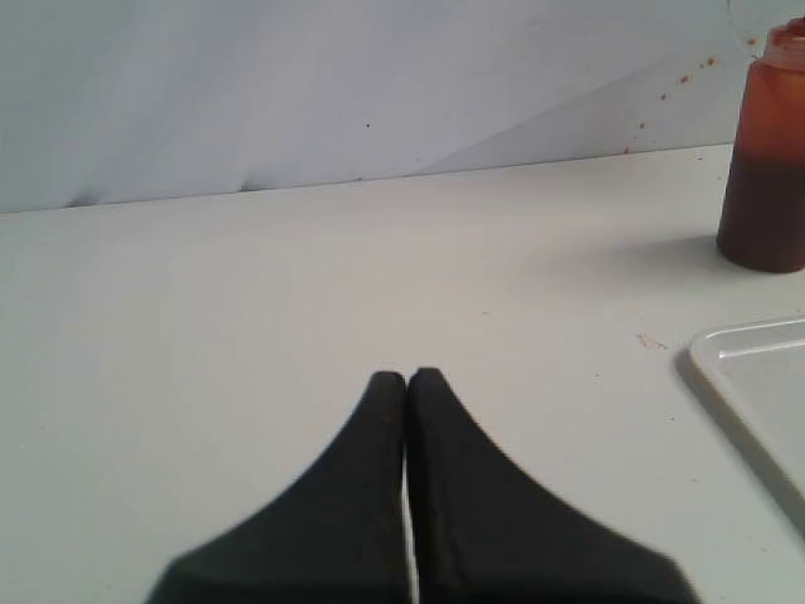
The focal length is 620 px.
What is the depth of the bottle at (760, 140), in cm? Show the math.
Actual size ≈ 15.2 cm
Edges: (760, 58), (760, 271)
Apparent size = 271 − 58 = 213 px
Distance from the camera = focal length × actual size ÷ apparent size = 620 × 15.2 ÷ 213 = 44.2 cm
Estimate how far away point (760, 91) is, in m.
0.413
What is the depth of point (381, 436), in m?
0.095
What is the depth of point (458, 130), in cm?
66.6
